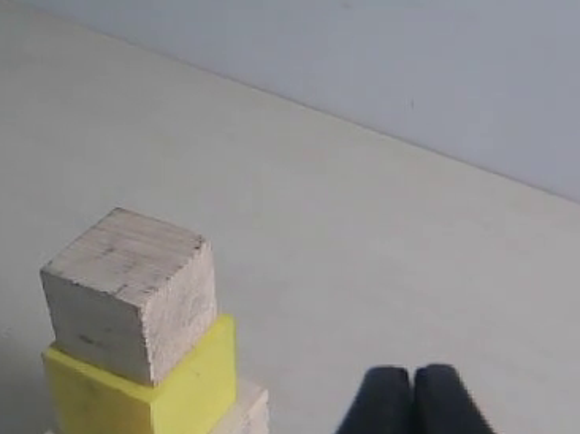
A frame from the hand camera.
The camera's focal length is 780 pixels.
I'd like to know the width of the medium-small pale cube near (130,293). 7.4 cm
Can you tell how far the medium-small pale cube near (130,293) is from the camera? 31.2 cm
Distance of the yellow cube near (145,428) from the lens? 34.2 cm
